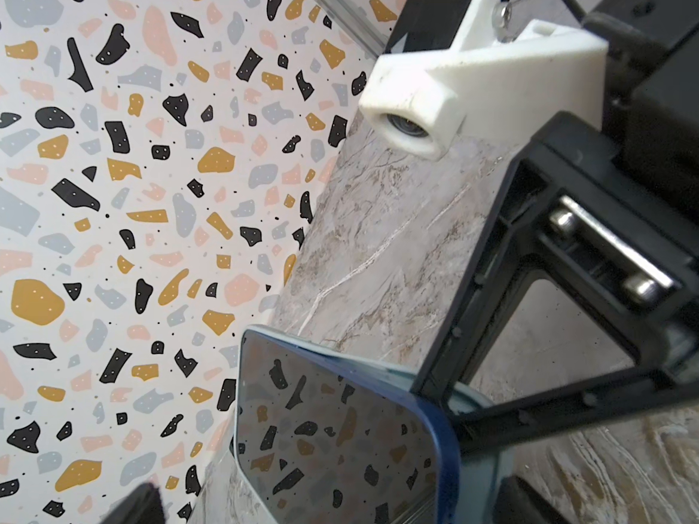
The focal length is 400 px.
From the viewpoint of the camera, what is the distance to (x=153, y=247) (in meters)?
0.61

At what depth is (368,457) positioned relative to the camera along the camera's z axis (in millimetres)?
120

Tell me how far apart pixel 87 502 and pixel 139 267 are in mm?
348

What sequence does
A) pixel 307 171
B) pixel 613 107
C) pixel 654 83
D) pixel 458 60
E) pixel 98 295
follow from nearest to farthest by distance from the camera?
pixel 654 83 → pixel 613 107 → pixel 458 60 → pixel 98 295 → pixel 307 171

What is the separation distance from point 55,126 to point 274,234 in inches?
13.82

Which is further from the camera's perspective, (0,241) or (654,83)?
(0,241)

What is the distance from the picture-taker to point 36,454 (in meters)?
0.55

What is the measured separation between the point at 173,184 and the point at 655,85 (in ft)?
2.12

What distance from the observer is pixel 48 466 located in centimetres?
55.5

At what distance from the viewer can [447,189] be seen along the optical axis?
1.630ft

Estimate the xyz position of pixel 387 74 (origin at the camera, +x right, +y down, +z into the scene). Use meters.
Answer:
(0.013, -0.062, 0.147)

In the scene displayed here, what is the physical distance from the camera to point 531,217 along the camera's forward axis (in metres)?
0.10

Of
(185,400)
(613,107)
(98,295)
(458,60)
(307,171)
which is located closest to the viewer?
(613,107)

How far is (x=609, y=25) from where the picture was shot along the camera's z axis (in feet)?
0.26

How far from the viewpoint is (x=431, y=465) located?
0.334 feet

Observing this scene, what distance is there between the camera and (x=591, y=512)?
27.3 cm

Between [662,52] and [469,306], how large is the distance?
0.06 metres

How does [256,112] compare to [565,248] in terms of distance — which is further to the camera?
[256,112]

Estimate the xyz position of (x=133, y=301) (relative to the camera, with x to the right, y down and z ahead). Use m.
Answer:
(-0.337, 0.058, 0.603)

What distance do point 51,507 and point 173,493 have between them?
17.5 centimetres

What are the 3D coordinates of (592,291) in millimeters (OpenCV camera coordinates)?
(57, 7, 98)

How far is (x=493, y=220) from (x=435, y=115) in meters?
0.05

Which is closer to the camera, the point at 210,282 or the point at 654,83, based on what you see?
the point at 654,83
